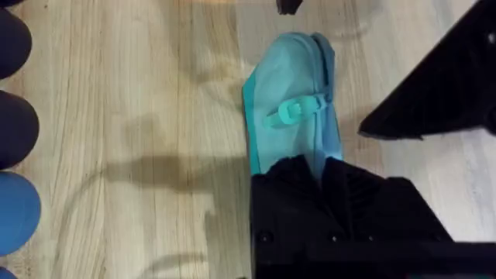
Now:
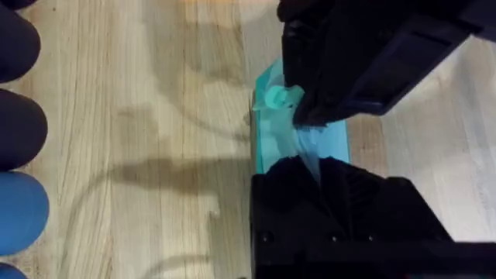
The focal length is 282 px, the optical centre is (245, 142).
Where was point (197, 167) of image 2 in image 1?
[191, 166]
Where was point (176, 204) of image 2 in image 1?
[170, 204]
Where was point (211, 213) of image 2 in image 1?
[206, 213]
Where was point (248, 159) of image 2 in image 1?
[243, 158]
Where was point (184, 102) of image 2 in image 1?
[179, 101]
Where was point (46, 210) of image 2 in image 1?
[37, 211]
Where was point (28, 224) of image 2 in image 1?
[19, 225]
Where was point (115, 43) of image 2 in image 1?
[108, 40]
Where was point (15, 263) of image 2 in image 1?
[5, 265]
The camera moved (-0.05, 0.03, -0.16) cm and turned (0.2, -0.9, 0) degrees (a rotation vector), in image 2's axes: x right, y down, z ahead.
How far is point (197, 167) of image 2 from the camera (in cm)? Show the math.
Match in image 1: (191, 166)
Lens distortion: small
Without the rotation = (191, 166) rotated by (-0.2, 0.9, 0) degrees = (196, 167)
Parallax in x = 196 − 197 = -1 px, too small to triangulate
Estimated depth ≈ 27.4 cm
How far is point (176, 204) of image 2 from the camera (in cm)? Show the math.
Match in image 1: (170, 204)
Lens distortion: small
Without the rotation = (170, 204) rotated by (-0.2, 0.9, 0) degrees = (175, 205)
Parallax in x = 175 − 176 = -1 px, too small to triangulate
Estimated depth ≈ 26.7 cm
